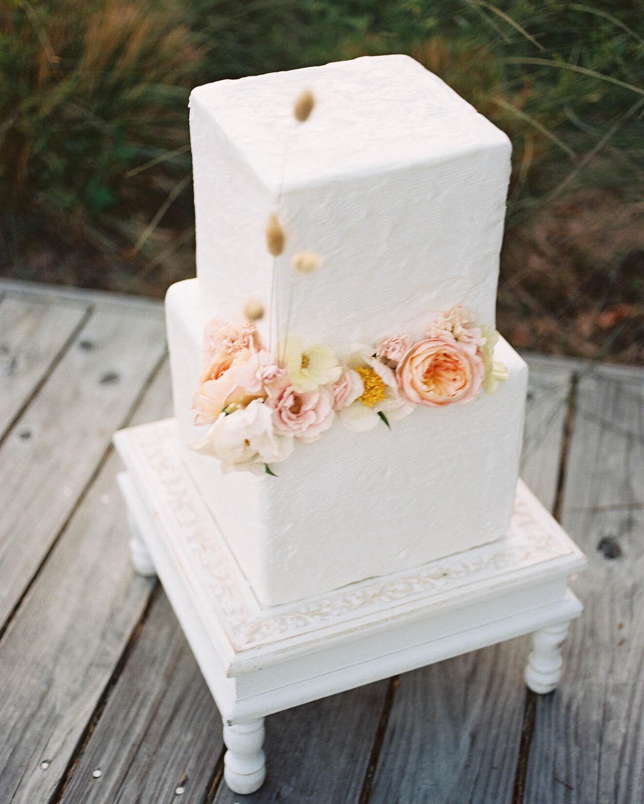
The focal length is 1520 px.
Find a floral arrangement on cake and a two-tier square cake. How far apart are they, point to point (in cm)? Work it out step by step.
Floral arrangement on cake: at (329, 385), depth ~ 106.7 cm
Two-tier square cake: at (347, 325), depth ~ 107.3 cm
Gap across the image ~ 4.4 cm
Depth gap = 107.3 - 106.7 = 0.6 cm
Distance = sqrt(gap across the image**2 + depth gap**2) = sqrt(4.4**2 + 0.6**2) = 4.4 cm
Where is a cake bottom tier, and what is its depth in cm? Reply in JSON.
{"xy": [357, 482], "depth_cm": 113.2}
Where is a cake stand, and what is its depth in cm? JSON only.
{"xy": [336, 618], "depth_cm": 116.6}
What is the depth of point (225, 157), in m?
1.062
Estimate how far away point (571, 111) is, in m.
1.535
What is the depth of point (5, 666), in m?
1.333
